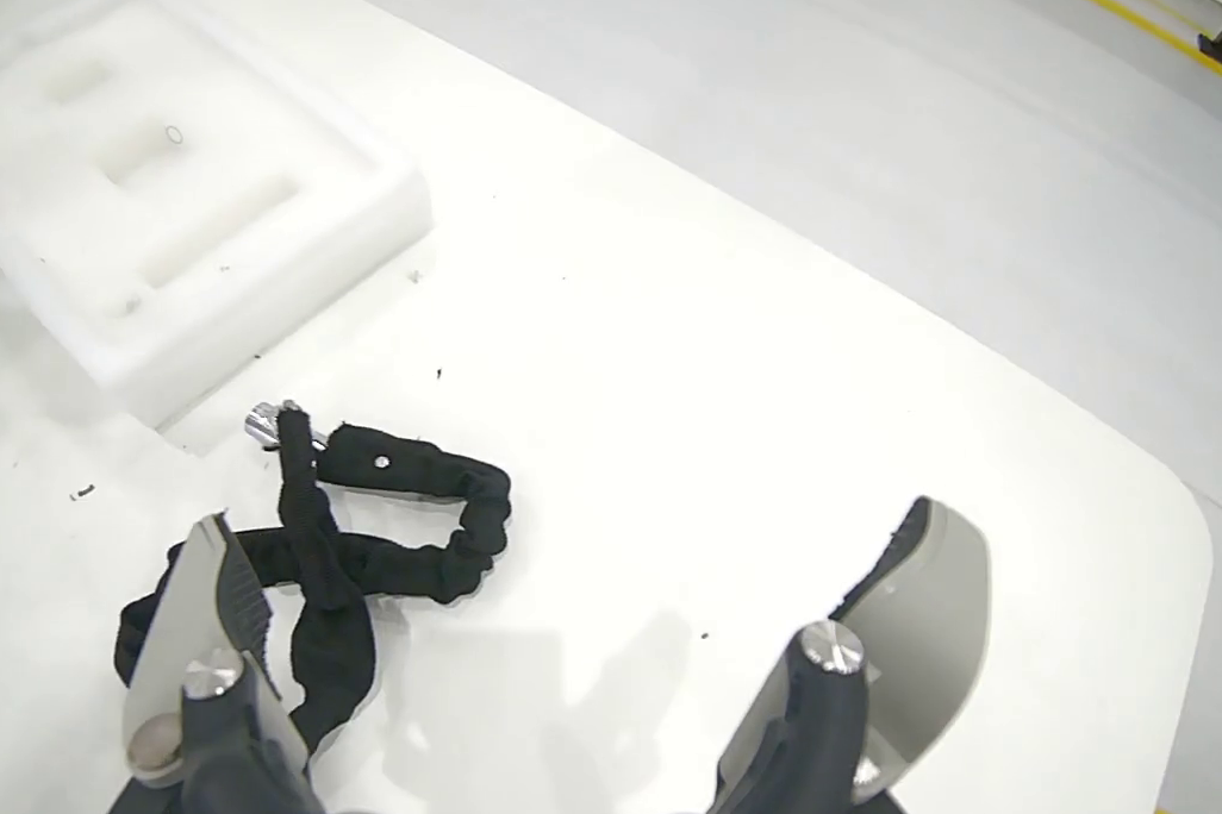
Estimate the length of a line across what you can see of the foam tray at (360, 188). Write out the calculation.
Real size ≈ 19.4 cm
Edges: (11, 280), (288, 72)
Apparent size = √((288 − 11)² + (280 − 72)²) = 346 px
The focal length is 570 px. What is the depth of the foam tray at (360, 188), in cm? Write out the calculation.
Depth = focal length × real size ÷ apparent size = 570 × 19.4 ÷ 346 = 32.0 cm
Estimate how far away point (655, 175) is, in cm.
37.7
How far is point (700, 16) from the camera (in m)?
1.387
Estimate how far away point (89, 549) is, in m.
0.268
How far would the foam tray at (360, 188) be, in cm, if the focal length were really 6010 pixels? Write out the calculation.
Depth = focal length × real size ÷ apparent size = 6010 × 19.4 ÷ 346 = 337.0 cm
